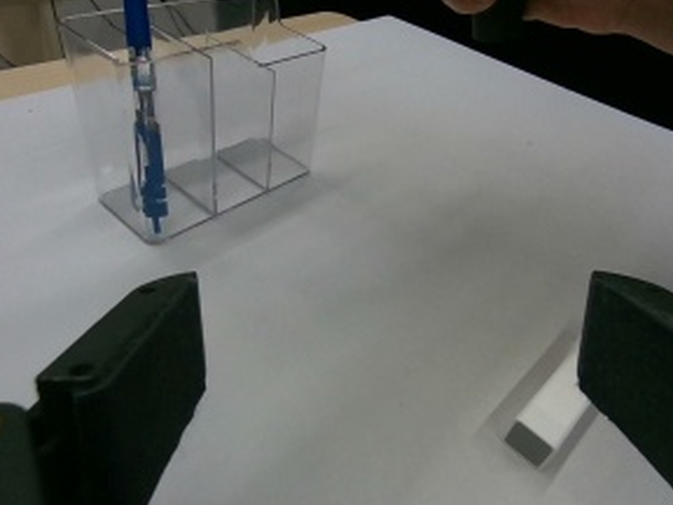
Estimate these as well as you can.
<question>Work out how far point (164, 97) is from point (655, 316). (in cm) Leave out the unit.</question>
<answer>21.5</answer>
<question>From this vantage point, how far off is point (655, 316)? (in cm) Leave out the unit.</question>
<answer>7.9</answer>
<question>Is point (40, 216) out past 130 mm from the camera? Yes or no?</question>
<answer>yes</answer>
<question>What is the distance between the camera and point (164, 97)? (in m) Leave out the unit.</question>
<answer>0.232</answer>
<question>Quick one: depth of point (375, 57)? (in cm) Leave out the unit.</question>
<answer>53.7</answer>
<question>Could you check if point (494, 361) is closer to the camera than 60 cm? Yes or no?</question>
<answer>yes</answer>
